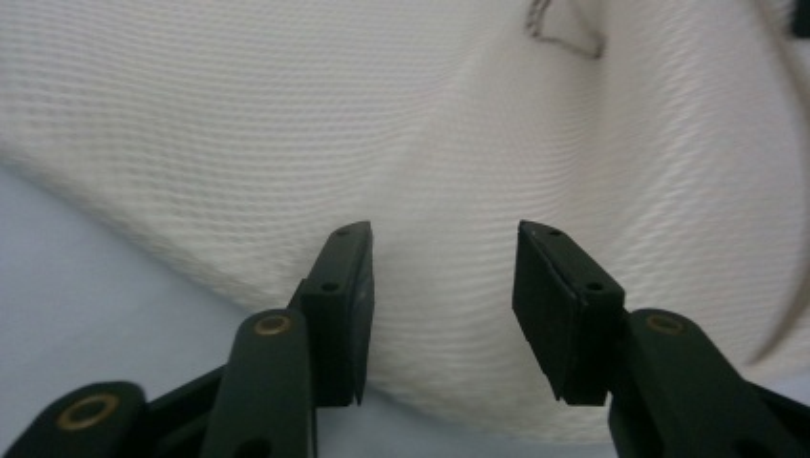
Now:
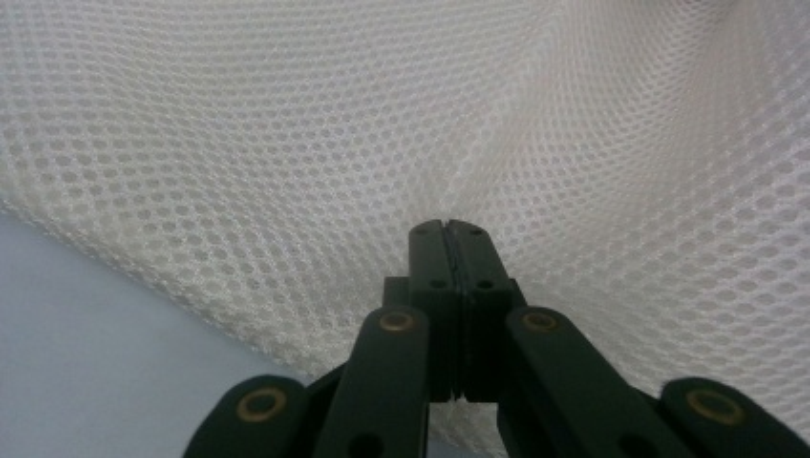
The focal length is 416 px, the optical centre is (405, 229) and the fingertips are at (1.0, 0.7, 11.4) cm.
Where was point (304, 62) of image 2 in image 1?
[275, 90]
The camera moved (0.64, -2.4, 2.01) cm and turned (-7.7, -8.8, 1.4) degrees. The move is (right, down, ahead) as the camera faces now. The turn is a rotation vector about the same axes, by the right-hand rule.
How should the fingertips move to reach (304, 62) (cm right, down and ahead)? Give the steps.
In image 1: (275, 90)
Lens distortion: small
Corrected for the turn = (275, 90) rotated by (7.7, 8.8, -1.4) degrees = (333, 34)
Disparity in x = 333 − 304 = 29 px
Pixels from centre = 333 − 405 = -72 px
Depth = (focal length × move right − pixels from centre × move ahead) ÷ disparity = (416 × 0.64 − (-72) × 2.01) ÷ 29 = (266.24 − (-144.72)) ÷ 29 = 410.96 ÷ 29 = 14.2 cm
Right of the camera = (x − centre x) × depth ÷ focal length = (304 − 405) × 14.2 ÷ 416 = -3.4 cm
Down from the camera = (y − centre y) × depth ÷ focal length = (62 − 229) × 14.2 ÷ 416 = -5.7 cm
Offset = (right, down, depth) − fingertips = (-3.4, -5.7, 14.2) − (1.0, 0.7, 11.4) = (-4.4, -6.4, 2.8) cm
If I closed now, would that point be between the fingertips? no
